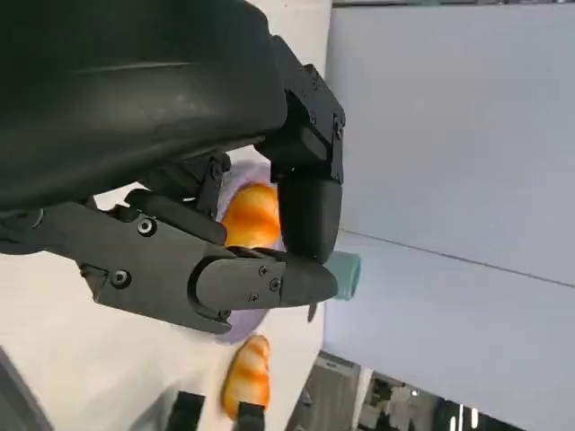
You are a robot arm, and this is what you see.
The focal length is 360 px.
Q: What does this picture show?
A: A black robot gripper hovers over a pale table holding bread-like items, one of them on a light purple plate, with a teal cup-like object nearby.
Q: How far does the mug near <344, 275> lie from the point of view of this shot in centimetres? Roughly is fine.
A: 57
Q: So how far away from us is the surface at <278, 409> in this picture in centimetres? Roughly is fine.
A: 66
Q: What's the spatial distance between the surface at <498, 151> and the plate near <245, 326> in centimetres? Roughly is fine.
A: 41
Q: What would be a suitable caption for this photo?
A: A black gripper reaches over bread-like items on a table.
Q: please estimate depth for the plate near <245, 326>
Report lengths in centimetres. Roughly is fine.
A: 42
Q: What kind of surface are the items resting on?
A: They are on a pale, off-white tabletop.
